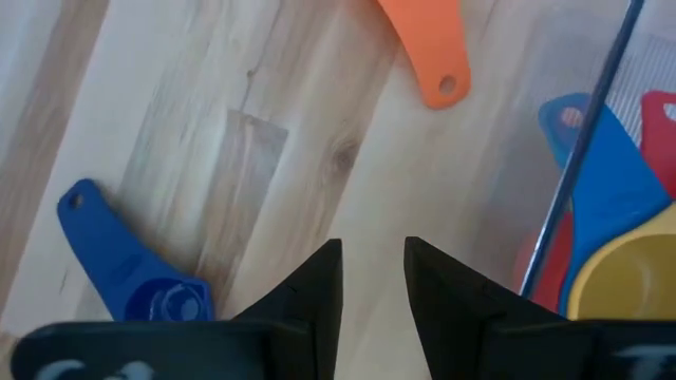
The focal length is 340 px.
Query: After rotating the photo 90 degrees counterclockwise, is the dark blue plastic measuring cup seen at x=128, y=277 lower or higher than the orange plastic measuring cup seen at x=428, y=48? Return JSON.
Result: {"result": "lower"}
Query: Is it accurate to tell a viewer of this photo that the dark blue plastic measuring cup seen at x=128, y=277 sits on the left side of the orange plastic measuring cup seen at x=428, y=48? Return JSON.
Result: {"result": "yes"}
